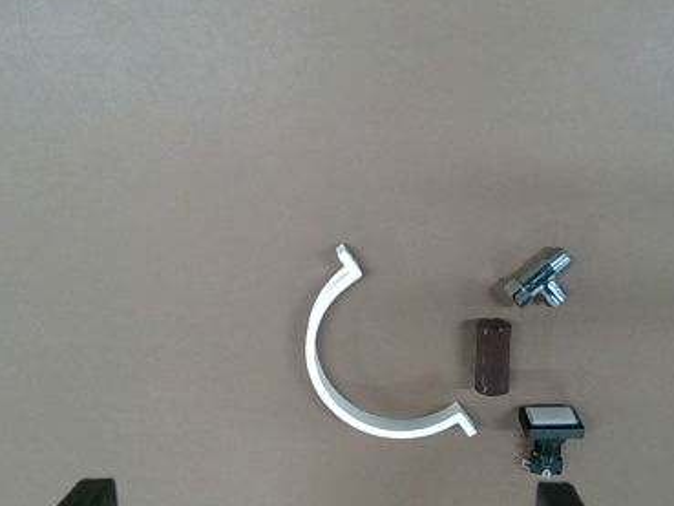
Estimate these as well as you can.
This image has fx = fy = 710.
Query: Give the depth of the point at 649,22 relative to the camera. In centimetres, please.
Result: 55.5 cm
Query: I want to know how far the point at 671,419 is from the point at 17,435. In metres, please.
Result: 0.585 m
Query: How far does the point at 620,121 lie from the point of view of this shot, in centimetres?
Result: 57.2 cm
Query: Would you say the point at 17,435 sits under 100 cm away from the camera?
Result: Yes
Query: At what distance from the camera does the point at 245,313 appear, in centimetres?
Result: 61.0 cm
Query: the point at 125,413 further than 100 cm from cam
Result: No
